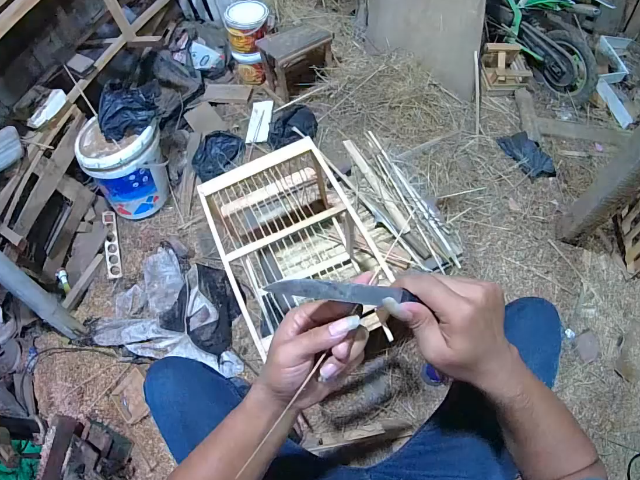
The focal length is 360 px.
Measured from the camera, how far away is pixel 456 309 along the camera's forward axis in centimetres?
27.7

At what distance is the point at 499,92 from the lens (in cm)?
137.5

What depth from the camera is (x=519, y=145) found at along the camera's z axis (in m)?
1.23

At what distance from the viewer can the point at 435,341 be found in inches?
11.20

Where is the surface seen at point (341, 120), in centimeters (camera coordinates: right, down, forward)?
(8.8, -46.7, 135.9)

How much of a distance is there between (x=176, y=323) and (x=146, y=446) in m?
0.41

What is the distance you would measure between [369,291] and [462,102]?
1365mm

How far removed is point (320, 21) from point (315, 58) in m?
0.35

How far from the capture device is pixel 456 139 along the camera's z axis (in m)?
1.27

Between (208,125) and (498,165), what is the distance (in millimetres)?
1160

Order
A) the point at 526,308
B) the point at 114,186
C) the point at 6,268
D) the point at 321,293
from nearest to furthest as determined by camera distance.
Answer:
1. the point at 321,293
2. the point at 526,308
3. the point at 6,268
4. the point at 114,186

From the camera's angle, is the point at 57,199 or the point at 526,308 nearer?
the point at 526,308

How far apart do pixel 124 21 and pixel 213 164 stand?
70.7cm

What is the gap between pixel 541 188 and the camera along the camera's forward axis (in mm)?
1128

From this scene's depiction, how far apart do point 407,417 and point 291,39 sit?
4.469 ft

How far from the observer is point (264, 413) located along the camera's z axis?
32.6cm

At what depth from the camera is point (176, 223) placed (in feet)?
4.13

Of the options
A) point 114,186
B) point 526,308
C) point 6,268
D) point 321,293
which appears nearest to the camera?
point 321,293

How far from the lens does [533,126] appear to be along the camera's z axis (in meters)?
1.19

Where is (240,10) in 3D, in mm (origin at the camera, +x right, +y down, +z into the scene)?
(-325, -953, 1253)

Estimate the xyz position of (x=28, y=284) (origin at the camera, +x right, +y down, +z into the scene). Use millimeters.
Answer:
(-883, 153, 823)

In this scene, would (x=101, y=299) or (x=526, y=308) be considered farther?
(x=101, y=299)

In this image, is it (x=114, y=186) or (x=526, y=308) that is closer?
(x=526, y=308)
